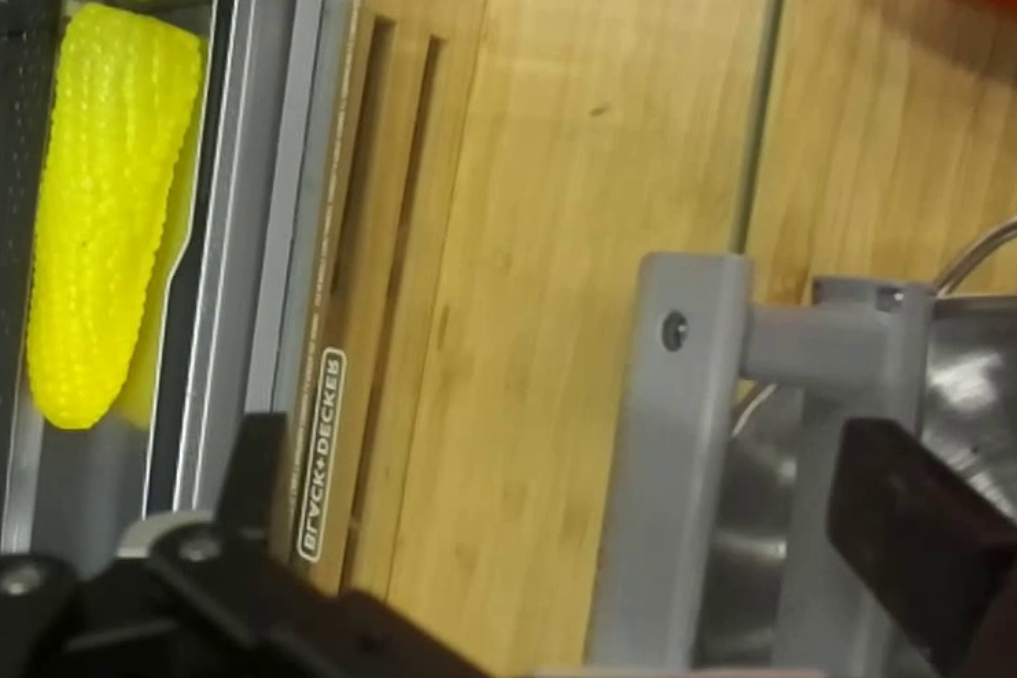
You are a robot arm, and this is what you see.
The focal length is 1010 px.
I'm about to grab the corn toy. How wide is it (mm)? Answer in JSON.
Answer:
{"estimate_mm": 47}
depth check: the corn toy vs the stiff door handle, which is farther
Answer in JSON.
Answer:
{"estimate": "corn toy"}
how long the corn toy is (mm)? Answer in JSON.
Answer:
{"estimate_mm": 159}
